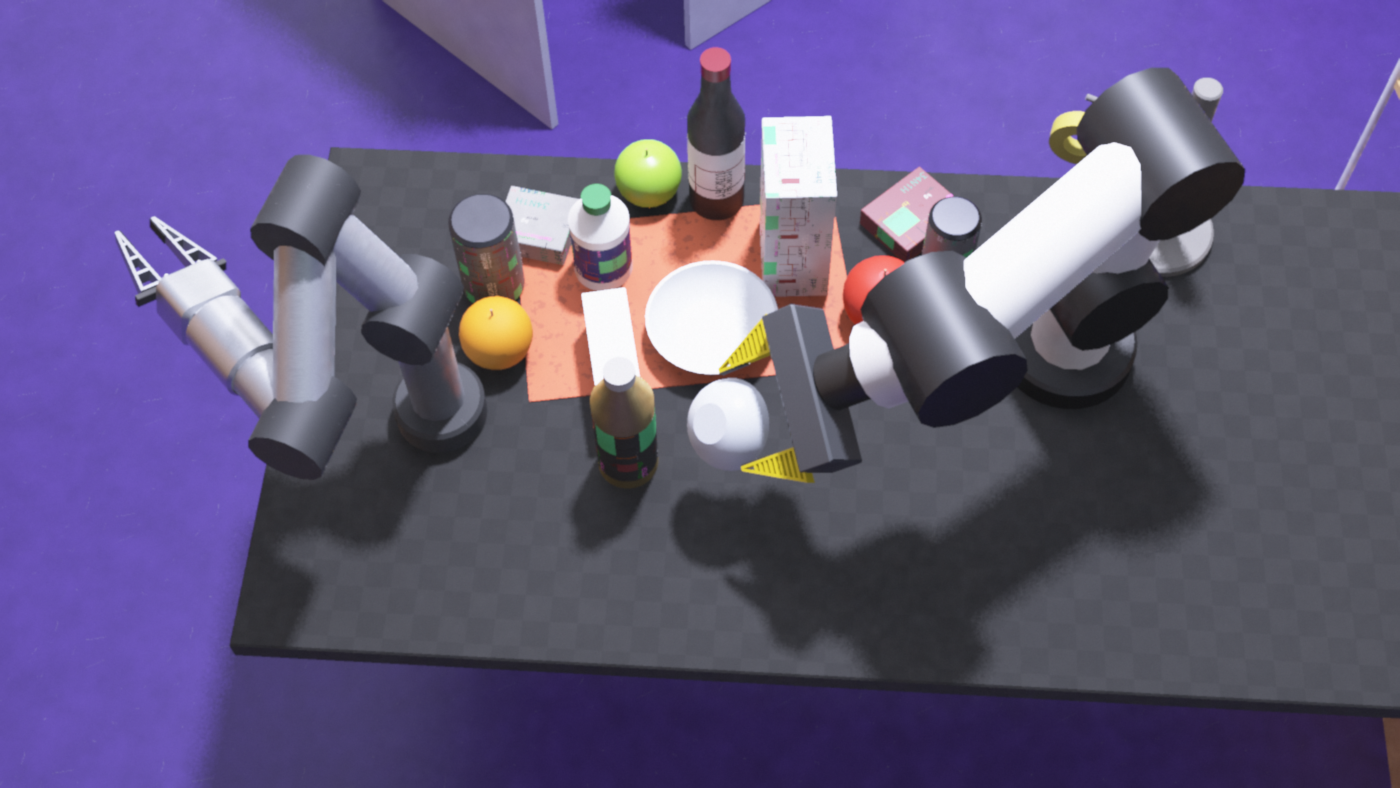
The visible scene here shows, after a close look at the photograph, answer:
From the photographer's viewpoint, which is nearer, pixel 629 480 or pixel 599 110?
pixel 629 480

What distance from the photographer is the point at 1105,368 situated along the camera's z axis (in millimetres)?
1819

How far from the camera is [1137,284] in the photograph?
5.470ft

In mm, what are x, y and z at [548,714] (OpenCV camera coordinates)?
(-198, 418, 2357)

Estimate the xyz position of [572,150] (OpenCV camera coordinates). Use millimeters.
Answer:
(-198, -378, 2808)

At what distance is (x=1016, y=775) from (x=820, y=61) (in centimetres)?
119.1

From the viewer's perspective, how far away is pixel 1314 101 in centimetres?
283.5

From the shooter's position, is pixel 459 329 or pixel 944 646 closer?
pixel 944 646

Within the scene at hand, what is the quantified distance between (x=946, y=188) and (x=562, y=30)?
3.716 ft

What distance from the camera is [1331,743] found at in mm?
2323

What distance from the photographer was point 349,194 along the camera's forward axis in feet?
5.177

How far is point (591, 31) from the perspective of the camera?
292.6 cm

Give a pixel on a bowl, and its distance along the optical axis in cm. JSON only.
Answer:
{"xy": [728, 424], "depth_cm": 166.7}

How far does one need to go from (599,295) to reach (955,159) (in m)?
1.107

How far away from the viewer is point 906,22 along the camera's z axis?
2926mm

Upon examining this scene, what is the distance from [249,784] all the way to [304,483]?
26.73 inches

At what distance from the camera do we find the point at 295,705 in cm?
236.8

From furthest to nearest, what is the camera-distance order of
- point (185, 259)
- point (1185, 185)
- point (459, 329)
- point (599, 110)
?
point (599, 110)
point (459, 329)
point (185, 259)
point (1185, 185)
